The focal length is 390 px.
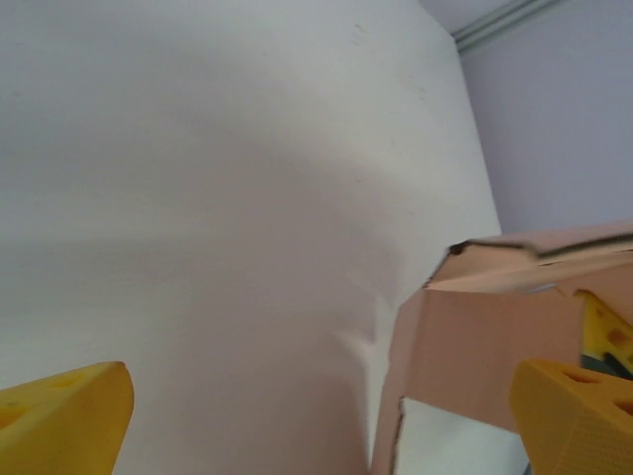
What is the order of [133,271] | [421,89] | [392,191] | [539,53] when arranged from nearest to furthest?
1. [133,271]
2. [392,191]
3. [421,89]
4. [539,53]

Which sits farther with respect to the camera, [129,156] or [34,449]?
[129,156]

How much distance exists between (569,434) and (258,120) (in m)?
0.246

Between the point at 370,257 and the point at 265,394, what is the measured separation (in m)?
0.159

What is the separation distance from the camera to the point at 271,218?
0.850 feet

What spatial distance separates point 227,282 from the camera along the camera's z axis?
0.728 feet

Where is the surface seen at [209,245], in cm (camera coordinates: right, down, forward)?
(-5.8, 0.5, 21.7)

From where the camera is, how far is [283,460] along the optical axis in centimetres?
22.3

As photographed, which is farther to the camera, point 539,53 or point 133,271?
point 539,53

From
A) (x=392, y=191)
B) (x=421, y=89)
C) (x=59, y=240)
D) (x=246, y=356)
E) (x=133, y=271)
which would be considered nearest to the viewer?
(x=59, y=240)

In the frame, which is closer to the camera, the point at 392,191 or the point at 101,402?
the point at 101,402

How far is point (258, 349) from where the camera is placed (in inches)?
8.96

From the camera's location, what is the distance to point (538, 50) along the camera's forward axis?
2.238 feet

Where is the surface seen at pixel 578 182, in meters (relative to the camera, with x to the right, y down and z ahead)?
(0.446, -0.092, 0.647)

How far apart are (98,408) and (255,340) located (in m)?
0.146

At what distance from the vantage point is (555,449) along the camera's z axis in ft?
0.259

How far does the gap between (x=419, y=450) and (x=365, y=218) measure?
0.207 meters

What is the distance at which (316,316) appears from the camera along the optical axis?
273 mm

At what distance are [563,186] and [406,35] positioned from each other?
14.91 inches

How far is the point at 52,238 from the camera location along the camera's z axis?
6.27 inches

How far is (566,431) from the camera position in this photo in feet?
0.248

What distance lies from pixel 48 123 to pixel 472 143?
64.0 centimetres

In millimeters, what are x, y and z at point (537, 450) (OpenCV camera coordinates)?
(50, 48, 86)
